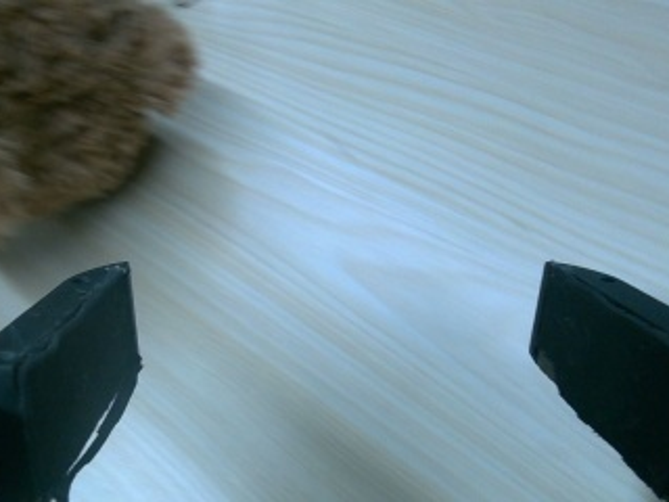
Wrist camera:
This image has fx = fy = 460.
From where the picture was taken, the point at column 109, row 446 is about 6 inches away.
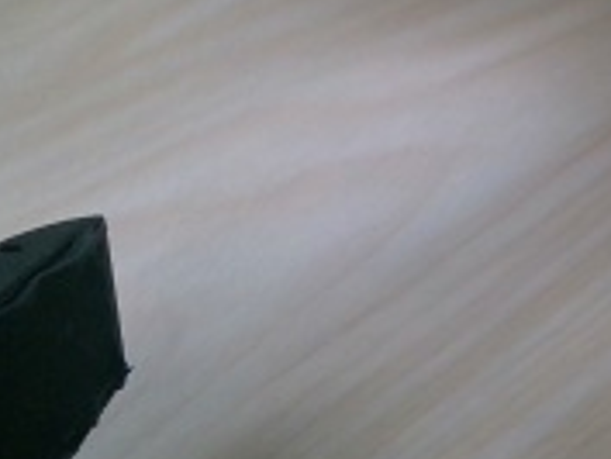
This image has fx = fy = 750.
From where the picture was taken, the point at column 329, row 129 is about 6 inches away.
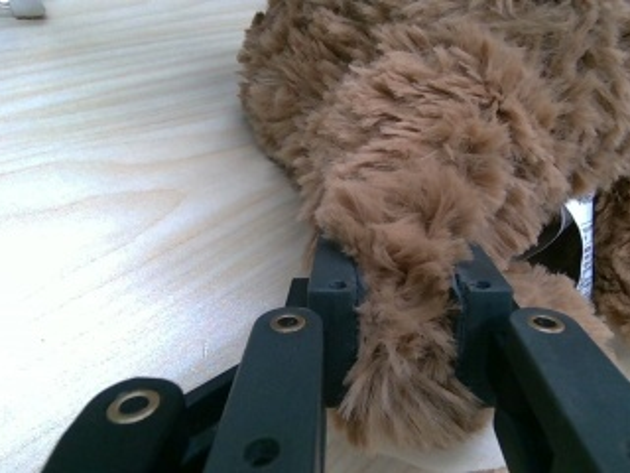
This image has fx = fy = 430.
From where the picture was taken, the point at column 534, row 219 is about 4 inches away.
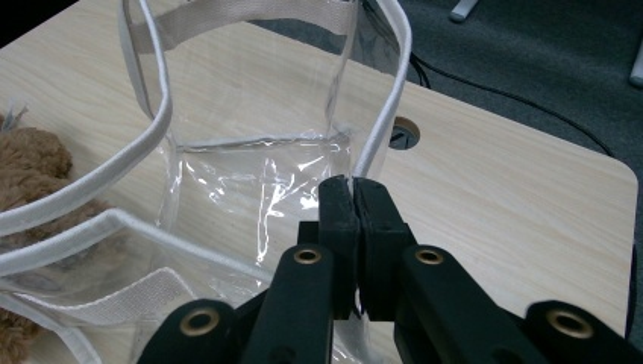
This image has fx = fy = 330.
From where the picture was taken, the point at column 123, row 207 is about 13 inches away.
